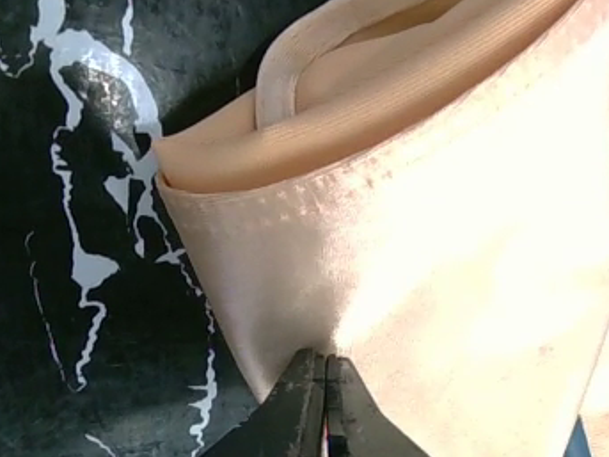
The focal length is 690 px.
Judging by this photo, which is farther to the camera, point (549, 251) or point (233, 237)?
point (549, 251)

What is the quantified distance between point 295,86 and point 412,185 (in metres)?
0.028

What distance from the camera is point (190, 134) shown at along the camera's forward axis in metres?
0.120

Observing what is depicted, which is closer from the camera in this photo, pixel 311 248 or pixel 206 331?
pixel 311 248

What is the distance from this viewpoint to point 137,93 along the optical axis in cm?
12.4

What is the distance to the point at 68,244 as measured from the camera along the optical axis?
0.126 metres

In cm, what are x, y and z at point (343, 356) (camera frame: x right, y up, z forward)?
(0.8, -2.5, 13.3)

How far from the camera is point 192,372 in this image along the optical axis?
0.144 metres

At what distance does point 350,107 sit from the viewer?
109mm

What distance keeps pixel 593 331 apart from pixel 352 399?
0.072m

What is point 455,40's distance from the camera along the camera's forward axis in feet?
0.361

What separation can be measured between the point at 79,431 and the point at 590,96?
0.378ft

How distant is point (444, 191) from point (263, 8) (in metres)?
0.047

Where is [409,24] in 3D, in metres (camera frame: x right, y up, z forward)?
(0.019, 0.037, 0.127)

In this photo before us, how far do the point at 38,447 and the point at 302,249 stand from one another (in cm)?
6.7

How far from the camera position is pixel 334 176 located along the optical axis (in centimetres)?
10.8

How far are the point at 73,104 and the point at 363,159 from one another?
50 mm

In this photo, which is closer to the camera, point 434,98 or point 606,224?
point 434,98

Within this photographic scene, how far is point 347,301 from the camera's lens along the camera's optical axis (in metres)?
0.125

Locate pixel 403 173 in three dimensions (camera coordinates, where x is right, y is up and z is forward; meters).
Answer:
(0.016, 0.009, 0.111)

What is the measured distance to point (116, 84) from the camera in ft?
0.399
